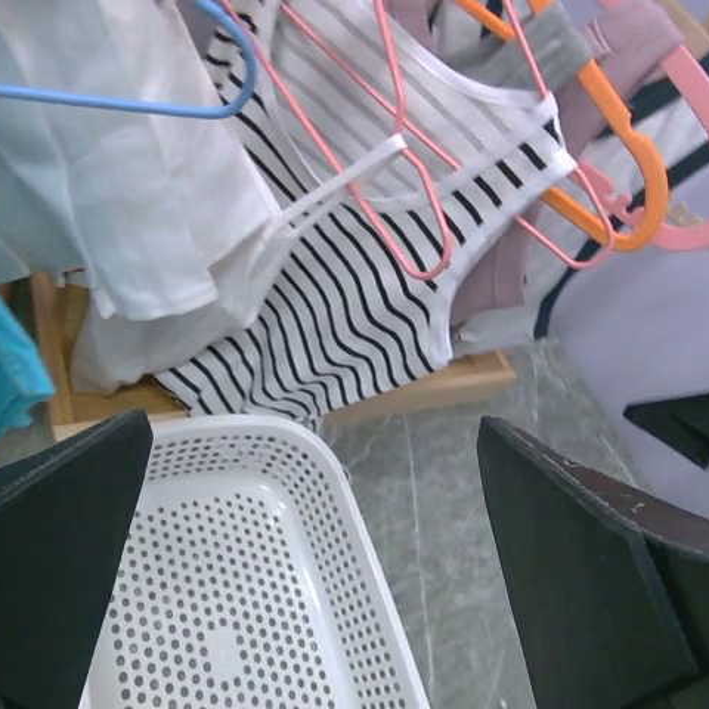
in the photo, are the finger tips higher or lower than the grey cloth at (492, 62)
lower

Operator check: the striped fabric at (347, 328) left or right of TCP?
right

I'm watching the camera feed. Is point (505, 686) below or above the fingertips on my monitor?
below

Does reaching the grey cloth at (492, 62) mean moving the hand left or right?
right

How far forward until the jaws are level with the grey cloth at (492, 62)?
29.3 centimetres

